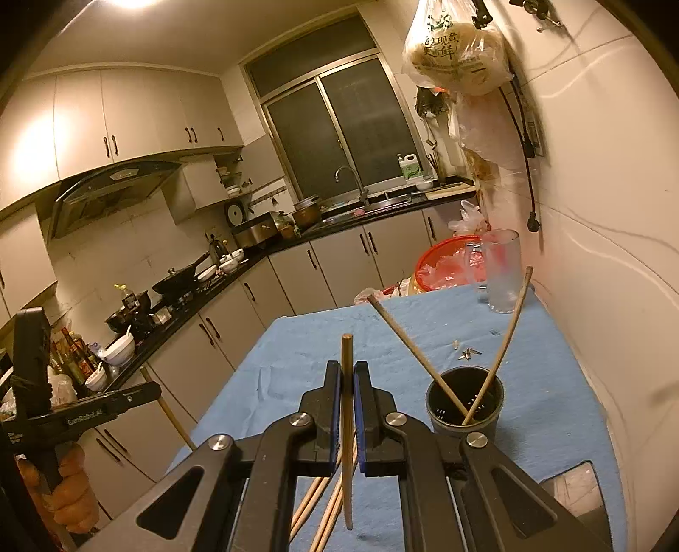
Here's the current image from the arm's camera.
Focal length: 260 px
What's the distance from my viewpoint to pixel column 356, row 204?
1.978 meters
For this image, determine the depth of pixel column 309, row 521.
0.232 meters
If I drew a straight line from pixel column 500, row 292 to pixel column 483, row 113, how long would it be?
0.467 meters
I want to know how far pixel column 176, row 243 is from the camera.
1.627 meters
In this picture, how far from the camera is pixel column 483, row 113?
0.467 meters
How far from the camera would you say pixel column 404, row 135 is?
1.736 meters
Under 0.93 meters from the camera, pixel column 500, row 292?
Yes
